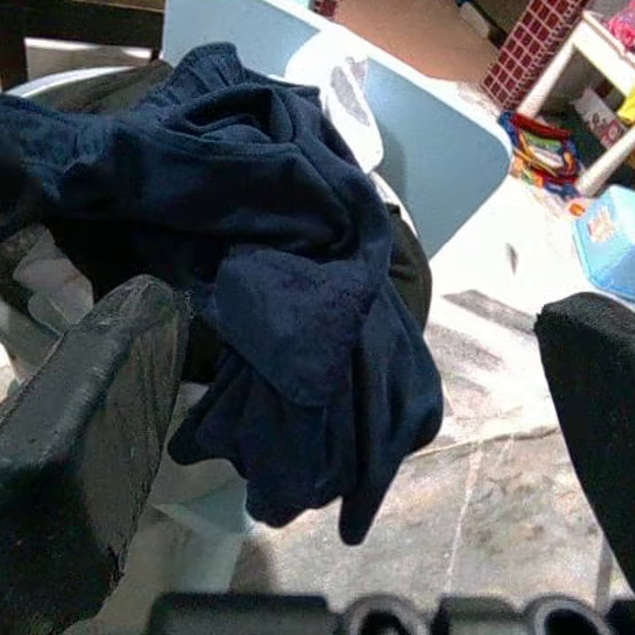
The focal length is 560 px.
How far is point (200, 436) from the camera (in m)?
0.271
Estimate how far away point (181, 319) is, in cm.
9.8
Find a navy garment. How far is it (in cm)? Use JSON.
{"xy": [245, 205], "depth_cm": 28.0}
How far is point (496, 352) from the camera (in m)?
1.253
